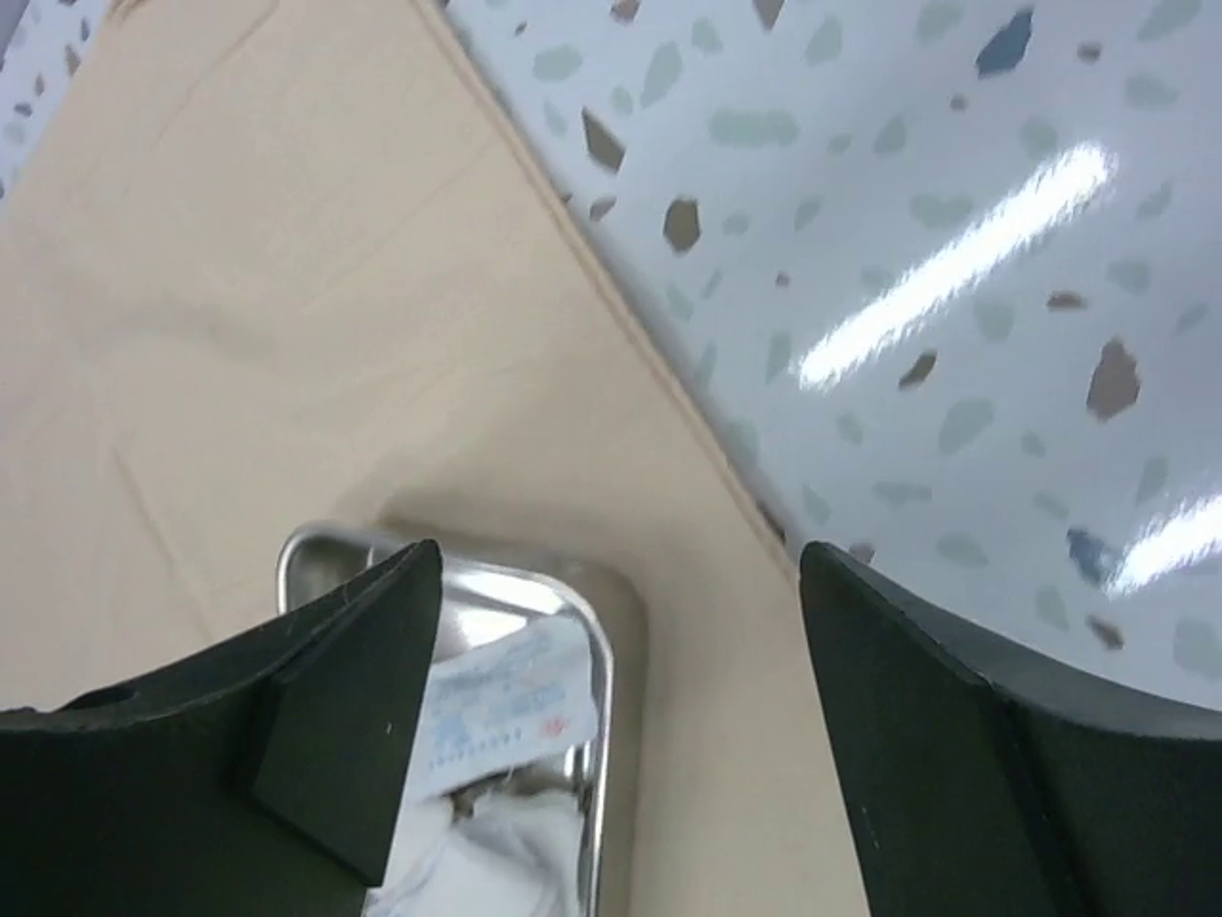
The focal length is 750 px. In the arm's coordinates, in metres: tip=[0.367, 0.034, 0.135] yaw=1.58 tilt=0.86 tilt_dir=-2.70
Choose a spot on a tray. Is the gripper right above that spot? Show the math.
Tray: at (527, 577)
Where the gripper would land: (777, 486)
Error right in the image ≈ -0.090 m
Error up in the image ≈ -0.038 m
Image right, in the arm's axes = (cos(yaw), sin(yaw)) = (cos(1.58), sin(1.58)) = (-0.009, 1.000)
Image up, in the arm's axes = (-sin(yaw), cos(yaw)) = (-1.000, -0.009)
Move = error right × image right + error up × image up = -0.090 × (-0.009, 1.000) + (-0.038) × (-1.000, -0.009) = (0.039, -0.090) m
Target = tip + move = (0.367, 0.034) + (0.039, -0.090) = (0.406, -0.056) m
Distance to move = √(0.039² + (-0.090)²) = 0.098 m
Lined up (within 0.02 m)? 0.098 ≥ 0.02, so no
